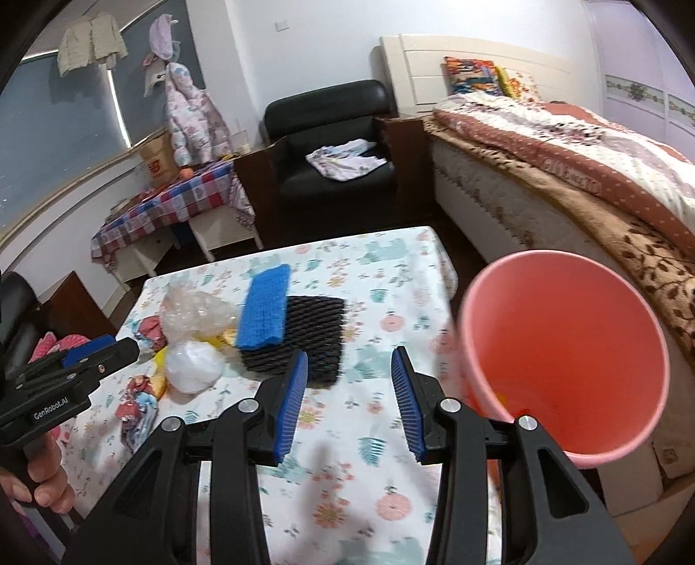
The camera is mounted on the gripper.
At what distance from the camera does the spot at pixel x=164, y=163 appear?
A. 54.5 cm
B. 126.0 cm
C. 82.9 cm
B.
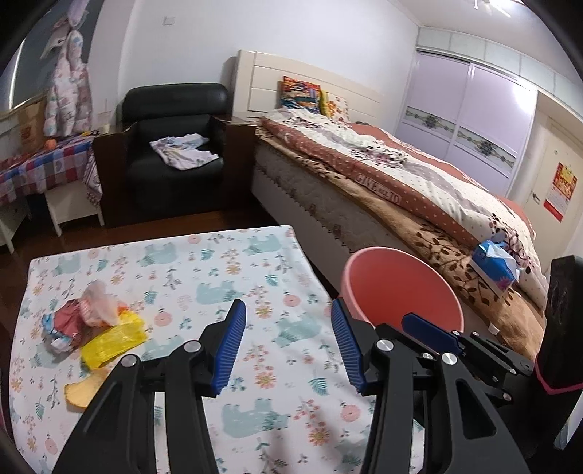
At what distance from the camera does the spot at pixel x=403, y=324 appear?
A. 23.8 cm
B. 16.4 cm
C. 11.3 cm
B.
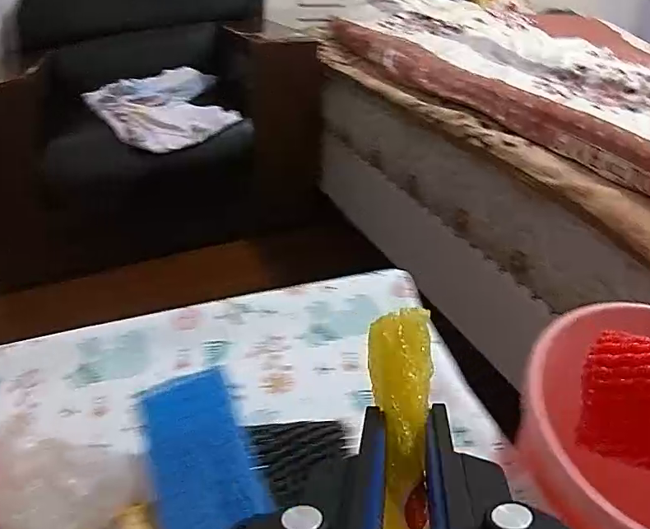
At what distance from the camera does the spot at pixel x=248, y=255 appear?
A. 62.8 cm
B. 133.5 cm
B.
